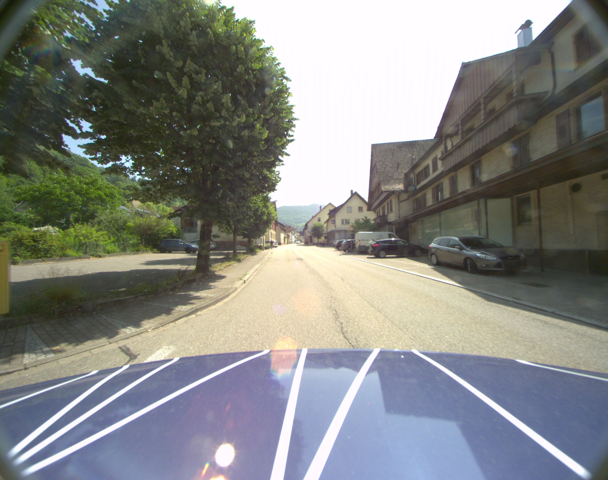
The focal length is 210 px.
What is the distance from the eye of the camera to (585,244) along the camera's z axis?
294 inches

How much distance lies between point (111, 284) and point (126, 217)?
26502mm

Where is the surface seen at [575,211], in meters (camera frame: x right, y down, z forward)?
(9.81, -1.13, 7.76)

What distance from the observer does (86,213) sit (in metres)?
32.2

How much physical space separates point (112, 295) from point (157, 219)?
18183 millimetres

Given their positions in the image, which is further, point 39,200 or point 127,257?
point 39,200

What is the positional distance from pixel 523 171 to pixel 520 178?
1.29 ft

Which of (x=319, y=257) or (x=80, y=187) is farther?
(x=80, y=187)

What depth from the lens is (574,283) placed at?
258 inches

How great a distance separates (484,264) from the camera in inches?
312

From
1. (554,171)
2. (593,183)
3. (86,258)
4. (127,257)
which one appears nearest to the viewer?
(554,171)

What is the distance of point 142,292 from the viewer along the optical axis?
5927mm

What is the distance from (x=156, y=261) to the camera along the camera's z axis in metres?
14.6

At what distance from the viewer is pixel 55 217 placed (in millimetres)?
30322

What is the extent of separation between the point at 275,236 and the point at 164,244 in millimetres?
41037

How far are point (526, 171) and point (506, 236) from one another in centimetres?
542

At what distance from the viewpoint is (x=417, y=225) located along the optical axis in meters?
19.6

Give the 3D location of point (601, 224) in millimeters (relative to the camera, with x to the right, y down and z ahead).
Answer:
(9901, -584, 7143)

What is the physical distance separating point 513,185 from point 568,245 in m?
2.98

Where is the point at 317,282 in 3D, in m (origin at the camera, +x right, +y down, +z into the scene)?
(0.49, 1.55, 8.27)

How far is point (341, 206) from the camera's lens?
4730cm

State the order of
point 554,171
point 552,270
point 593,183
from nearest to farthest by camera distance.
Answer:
point 554,171
point 593,183
point 552,270
